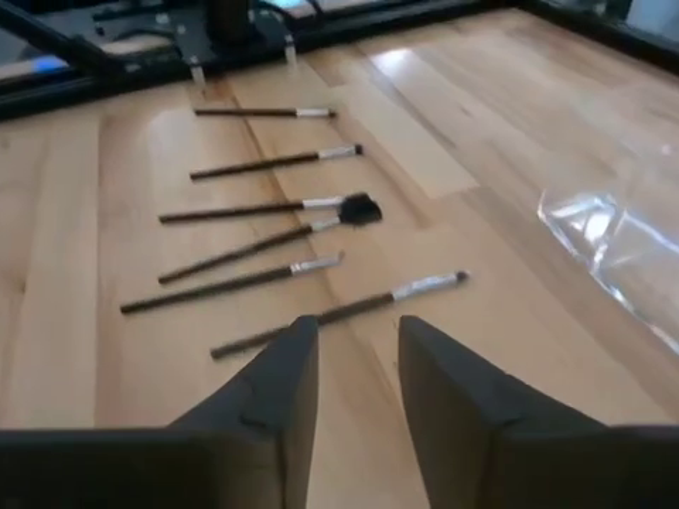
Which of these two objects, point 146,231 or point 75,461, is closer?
point 75,461

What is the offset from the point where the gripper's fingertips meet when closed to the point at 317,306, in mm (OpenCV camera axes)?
(-18, 10, 156)

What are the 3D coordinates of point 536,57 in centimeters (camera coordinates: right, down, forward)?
(20.4, -20.5, 48.5)

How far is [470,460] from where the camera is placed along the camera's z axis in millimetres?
70

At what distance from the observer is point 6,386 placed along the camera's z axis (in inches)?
9.28

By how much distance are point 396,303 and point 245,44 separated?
1.256 ft

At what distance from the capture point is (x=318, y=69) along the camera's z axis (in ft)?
1.632

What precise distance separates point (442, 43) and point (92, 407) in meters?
0.502

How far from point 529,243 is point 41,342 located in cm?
29.9

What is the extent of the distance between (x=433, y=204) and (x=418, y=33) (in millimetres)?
325

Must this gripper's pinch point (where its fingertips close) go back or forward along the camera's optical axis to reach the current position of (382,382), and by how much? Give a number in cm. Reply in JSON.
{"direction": "forward", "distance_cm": 12.1}

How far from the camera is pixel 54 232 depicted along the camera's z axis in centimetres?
32.5

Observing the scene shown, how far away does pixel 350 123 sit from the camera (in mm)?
412

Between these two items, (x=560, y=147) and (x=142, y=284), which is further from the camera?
(x=560, y=147)

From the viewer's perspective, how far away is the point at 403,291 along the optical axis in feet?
0.883

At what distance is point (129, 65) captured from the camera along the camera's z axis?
0.488m

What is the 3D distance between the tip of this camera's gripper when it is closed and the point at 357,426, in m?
0.121

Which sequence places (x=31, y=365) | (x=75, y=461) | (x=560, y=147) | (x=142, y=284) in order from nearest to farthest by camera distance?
(x=75, y=461) → (x=31, y=365) → (x=142, y=284) → (x=560, y=147)

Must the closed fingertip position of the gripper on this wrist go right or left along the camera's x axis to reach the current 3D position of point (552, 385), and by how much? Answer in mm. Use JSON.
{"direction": "right", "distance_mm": 97}

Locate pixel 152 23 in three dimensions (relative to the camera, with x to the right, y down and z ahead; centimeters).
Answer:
(-25.0, -30.8, 59.9)

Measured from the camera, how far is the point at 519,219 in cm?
31.0

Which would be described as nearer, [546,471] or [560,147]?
[546,471]

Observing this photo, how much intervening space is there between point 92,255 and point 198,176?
0.337 feet

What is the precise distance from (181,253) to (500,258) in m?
0.204

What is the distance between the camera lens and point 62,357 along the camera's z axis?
0.248m

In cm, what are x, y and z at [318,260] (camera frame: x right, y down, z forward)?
(-1.3, 0.4, 29.0)

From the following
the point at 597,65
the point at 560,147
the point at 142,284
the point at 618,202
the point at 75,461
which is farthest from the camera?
the point at 597,65
